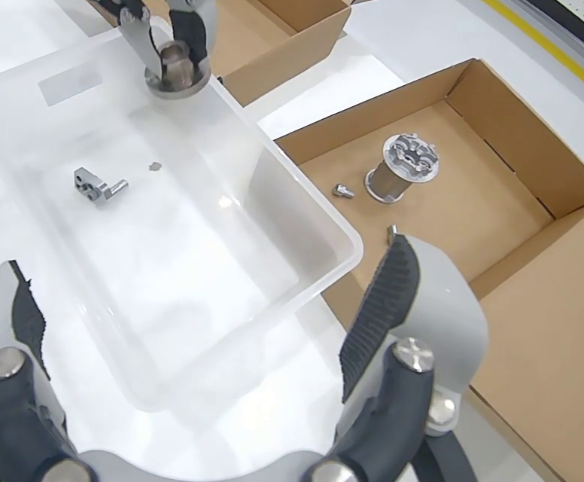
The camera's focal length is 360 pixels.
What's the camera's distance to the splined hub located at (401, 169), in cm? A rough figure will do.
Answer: The splined hub located at (401, 169) sits about 38 centimetres away.
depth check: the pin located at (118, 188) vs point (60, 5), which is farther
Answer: Looks like point (60, 5).
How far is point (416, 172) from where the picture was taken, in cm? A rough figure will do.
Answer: 38 centimetres, roughly.
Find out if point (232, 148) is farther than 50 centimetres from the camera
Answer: no
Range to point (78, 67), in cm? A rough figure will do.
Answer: Roughly 30 centimetres from the viewpoint.
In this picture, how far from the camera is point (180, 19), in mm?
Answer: The depth is 256 millimetres.
